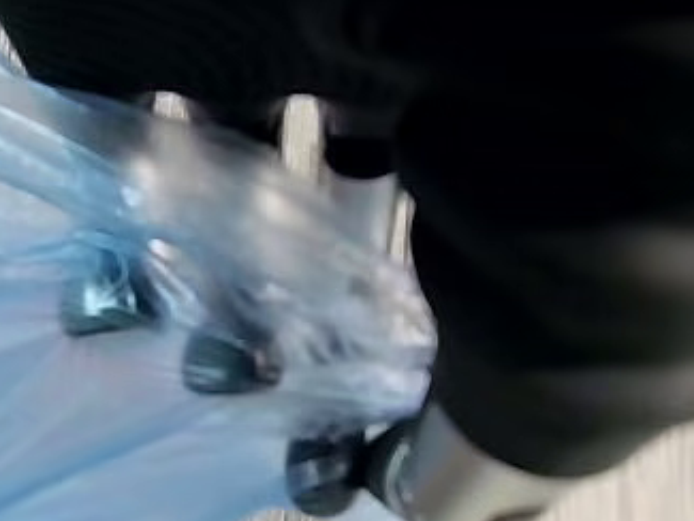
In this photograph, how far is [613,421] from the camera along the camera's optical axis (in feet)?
0.225

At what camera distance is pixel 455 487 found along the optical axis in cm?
9.3

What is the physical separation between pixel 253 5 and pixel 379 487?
80 mm

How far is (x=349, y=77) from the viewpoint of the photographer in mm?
85

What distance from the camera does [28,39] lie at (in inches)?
3.69

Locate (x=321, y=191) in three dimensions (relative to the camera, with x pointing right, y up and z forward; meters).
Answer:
(-0.005, 0.012, 0.127)

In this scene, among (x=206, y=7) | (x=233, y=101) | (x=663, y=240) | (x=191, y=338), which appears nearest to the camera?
(x=663, y=240)

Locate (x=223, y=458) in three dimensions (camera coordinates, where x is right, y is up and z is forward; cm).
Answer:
(-2.7, -4.3, 14.2)

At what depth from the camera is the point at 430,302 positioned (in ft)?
0.252

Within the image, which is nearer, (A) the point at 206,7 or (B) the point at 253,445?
(A) the point at 206,7

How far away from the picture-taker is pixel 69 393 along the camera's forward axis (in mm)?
138

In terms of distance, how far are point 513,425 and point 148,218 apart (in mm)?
78

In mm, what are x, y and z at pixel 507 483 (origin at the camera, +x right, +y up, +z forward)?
(21, -29, 85)

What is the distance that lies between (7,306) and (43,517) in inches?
1.76

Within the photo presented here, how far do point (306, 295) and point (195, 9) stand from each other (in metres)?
0.056

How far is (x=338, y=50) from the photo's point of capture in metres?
0.070

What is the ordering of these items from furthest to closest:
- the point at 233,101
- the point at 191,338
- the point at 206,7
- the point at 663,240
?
the point at 191,338 > the point at 233,101 > the point at 206,7 > the point at 663,240

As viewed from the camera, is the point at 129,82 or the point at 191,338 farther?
the point at 191,338

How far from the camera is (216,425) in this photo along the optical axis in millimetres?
137

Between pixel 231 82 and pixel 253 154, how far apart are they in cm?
3.2

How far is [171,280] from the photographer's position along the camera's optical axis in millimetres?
127

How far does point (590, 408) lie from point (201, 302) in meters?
0.079
